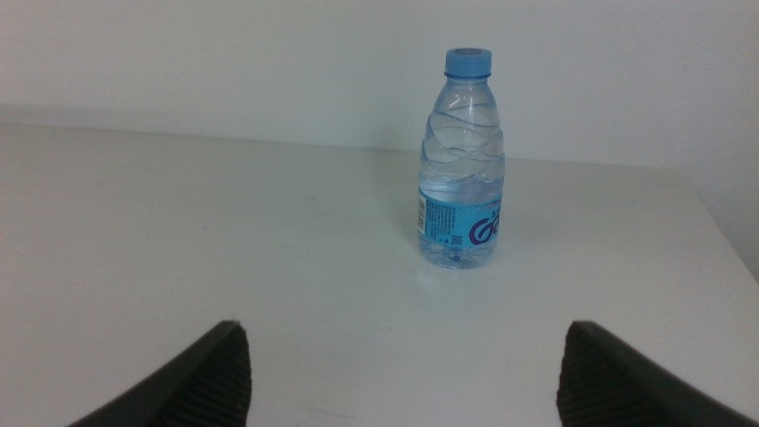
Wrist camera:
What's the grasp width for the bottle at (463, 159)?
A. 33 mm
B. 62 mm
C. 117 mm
B. 62 mm
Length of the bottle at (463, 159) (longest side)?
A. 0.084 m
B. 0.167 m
B. 0.167 m
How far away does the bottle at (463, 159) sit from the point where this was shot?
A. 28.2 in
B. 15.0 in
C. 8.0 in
B. 15.0 in
